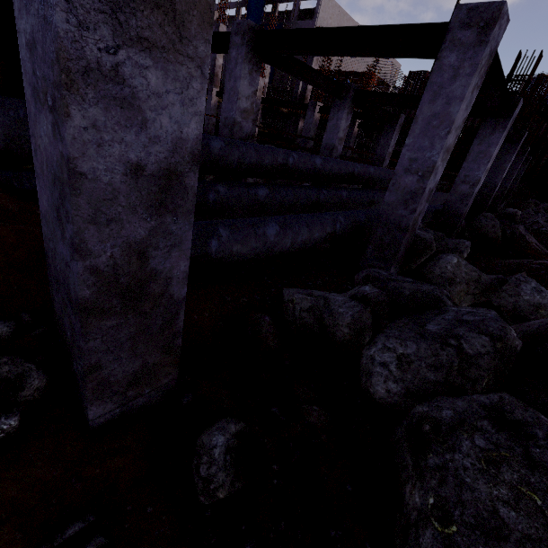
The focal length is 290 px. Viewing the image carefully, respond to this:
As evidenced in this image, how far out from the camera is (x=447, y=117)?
4.35 meters

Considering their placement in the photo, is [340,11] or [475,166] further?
[340,11]

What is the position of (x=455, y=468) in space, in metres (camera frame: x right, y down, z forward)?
(1.03, 1.10, 1.66)

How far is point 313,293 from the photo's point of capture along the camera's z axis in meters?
3.59

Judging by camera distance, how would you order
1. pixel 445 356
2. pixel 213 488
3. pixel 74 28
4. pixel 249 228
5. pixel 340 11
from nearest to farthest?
pixel 74 28, pixel 213 488, pixel 445 356, pixel 249 228, pixel 340 11

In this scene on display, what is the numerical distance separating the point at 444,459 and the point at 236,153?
17.0ft

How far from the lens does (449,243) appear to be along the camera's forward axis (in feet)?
23.9

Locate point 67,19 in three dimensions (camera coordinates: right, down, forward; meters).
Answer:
(-0.70, -0.86, 0.95)

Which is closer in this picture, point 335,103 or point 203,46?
point 203,46

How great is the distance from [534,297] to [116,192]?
229 inches

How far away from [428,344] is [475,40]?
4433mm

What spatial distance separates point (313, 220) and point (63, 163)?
465 cm

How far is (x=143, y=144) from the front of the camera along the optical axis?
51.1 inches

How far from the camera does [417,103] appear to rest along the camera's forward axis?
9.10m

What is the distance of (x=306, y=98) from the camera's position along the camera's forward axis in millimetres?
22445

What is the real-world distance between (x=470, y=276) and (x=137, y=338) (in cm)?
567

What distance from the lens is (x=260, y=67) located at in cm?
713

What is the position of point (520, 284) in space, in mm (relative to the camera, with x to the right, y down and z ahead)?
(3990, 163, 4676)

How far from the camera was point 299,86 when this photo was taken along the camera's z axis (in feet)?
91.5

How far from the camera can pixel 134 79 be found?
1.16 metres

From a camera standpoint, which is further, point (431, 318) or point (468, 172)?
point (468, 172)

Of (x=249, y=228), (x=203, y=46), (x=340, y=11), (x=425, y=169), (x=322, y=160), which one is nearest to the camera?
(x=203, y=46)

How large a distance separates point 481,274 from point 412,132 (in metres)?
2.88
